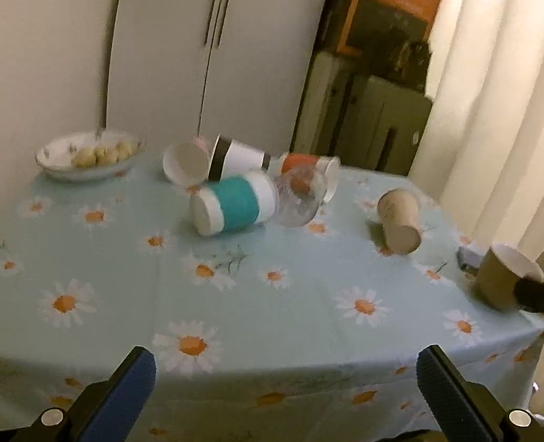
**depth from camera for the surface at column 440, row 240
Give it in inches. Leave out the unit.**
20

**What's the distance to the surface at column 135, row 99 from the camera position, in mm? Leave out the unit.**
1492

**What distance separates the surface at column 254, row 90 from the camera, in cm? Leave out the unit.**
159

